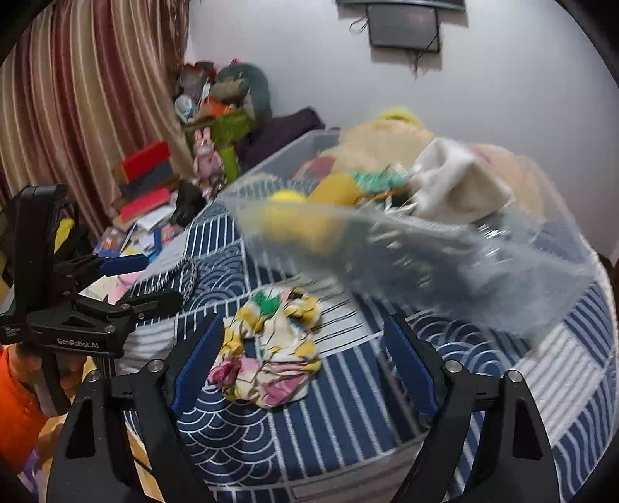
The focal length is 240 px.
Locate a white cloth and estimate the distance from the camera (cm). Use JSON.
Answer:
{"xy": [453, 186], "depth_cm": 10.9}

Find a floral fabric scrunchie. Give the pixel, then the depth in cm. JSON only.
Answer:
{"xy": [271, 348], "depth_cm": 13.1}

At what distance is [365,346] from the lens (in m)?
0.137

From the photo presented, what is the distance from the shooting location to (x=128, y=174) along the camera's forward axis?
78.2cm

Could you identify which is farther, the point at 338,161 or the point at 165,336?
the point at 338,161

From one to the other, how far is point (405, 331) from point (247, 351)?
0.097 metres

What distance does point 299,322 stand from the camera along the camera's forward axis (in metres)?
0.145

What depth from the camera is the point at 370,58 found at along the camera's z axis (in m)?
0.991

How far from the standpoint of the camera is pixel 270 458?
0.095 meters

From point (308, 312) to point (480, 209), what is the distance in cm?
12.8

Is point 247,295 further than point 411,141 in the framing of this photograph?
No

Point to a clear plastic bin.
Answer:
(445, 248)

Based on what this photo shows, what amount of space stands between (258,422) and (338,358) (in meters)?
0.062

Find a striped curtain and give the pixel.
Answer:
(77, 97)

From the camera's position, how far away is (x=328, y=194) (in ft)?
0.579

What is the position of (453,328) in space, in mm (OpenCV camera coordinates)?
(97, 46, 127)

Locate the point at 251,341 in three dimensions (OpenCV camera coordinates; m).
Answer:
(-0.033, 0.055, 0.147)

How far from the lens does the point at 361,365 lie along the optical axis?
0.129 meters

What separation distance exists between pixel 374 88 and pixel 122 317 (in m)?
1.550

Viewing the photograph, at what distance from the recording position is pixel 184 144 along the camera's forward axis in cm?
145.3
